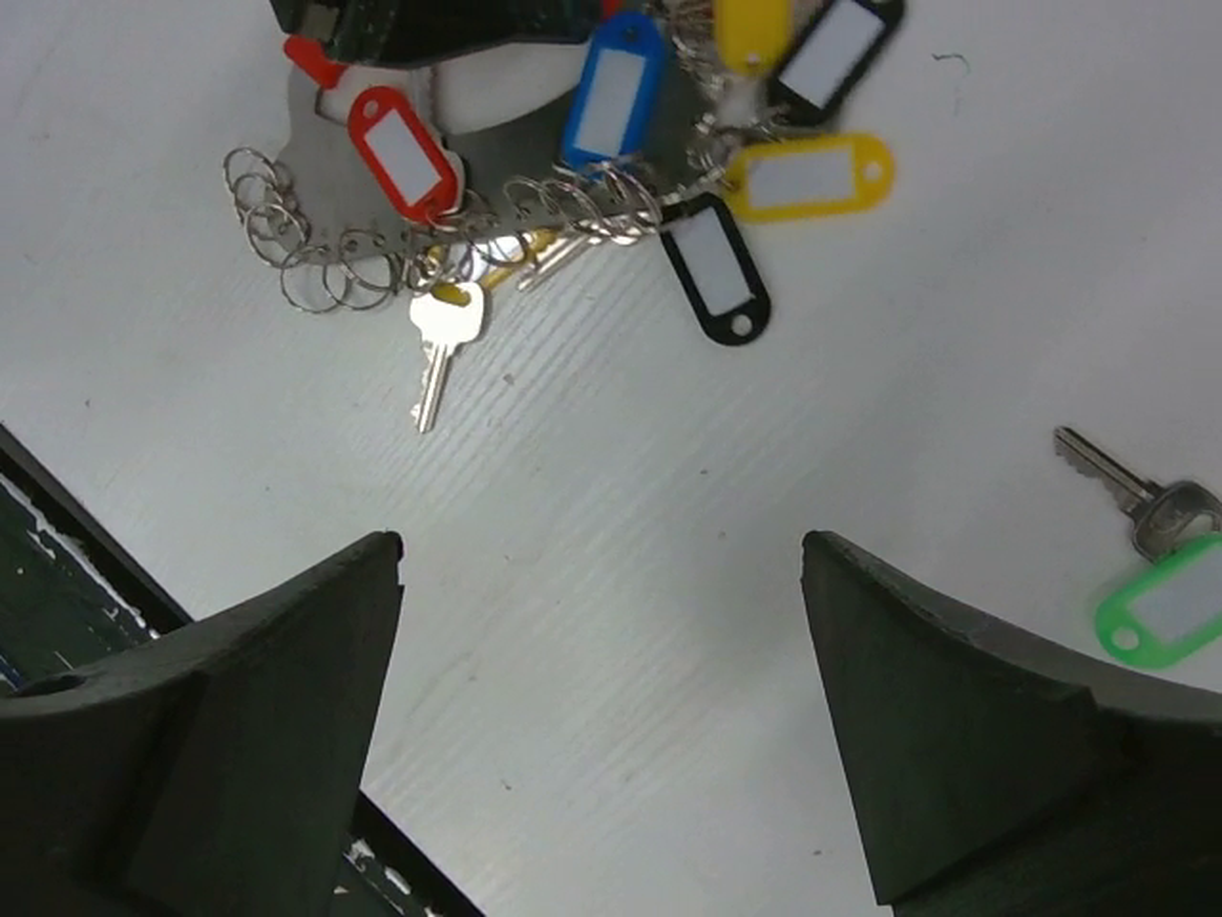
(1) After mirroring the image left-to-right, would the blue-tagged key located at <617, 90> sit to the left or right of the green-tagged key located at <1165, 616>?
Solution: right
(2) The arm nudges the green-tagged key located at <1165, 616> directly toward the black tag located at <701, 239>. In which image direction does the green-tagged key located at <1165, 616> move, right or left?
Solution: left
(3) If a spotlight crossed the photo starting at the right edge, would it light the yellow tag located at <821, 176> before or after lighting the centre?
Solution: before
(4) If a printer prints this photo starting from its top edge, which of the yellow tag located at <821, 176> or the green-tagged key located at <1165, 616> gets printed first?
Solution: the yellow tag
(5) If the photo were mistakenly rotated 180 degrees and then flipped left-to-right, which side of centre would the yellow tag located at <821, 176> be on, right or left?
Solution: right
